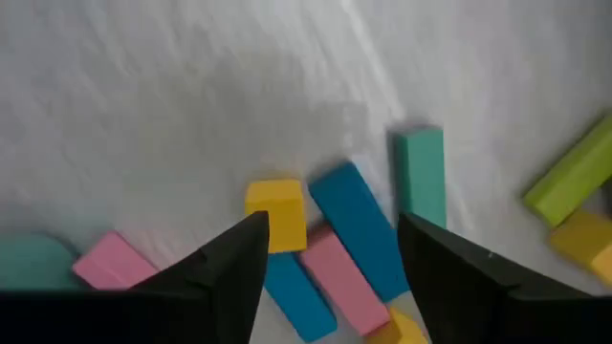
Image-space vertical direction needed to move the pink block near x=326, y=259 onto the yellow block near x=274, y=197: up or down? Up
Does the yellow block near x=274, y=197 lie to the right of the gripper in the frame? No
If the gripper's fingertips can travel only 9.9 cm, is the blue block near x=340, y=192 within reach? Yes
